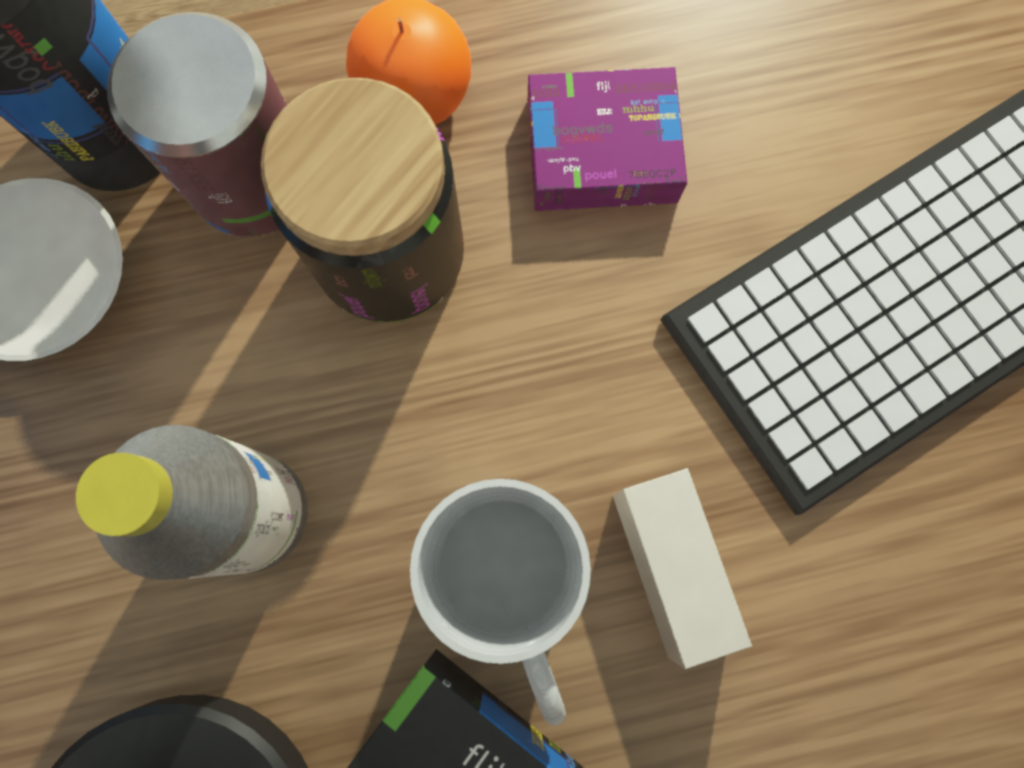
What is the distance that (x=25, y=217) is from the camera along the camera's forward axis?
48.7 centimetres

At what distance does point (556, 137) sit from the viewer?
0.474m

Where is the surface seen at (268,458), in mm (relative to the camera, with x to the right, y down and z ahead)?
(-124, 38, 432)

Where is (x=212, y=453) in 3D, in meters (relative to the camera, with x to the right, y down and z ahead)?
(-0.124, 0.029, 0.351)

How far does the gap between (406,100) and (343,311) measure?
0.472 feet

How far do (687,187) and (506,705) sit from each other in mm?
308

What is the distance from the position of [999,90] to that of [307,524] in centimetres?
48.0

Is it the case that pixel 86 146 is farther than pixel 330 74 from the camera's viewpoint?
No

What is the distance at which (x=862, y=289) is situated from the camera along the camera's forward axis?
1.542 feet

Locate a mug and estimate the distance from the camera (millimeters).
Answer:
[503,578], 453 millimeters

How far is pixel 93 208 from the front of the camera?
47.6 cm

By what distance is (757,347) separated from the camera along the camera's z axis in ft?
1.521

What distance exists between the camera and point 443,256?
1.407ft

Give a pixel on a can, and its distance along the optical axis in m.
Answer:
[200,114], 0.389 m

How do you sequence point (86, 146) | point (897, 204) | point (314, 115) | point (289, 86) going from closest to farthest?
point (314, 115)
point (86, 146)
point (897, 204)
point (289, 86)

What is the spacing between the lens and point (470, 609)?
0.450 metres

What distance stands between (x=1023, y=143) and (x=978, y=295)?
98 mm

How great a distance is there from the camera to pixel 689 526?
0.417 m
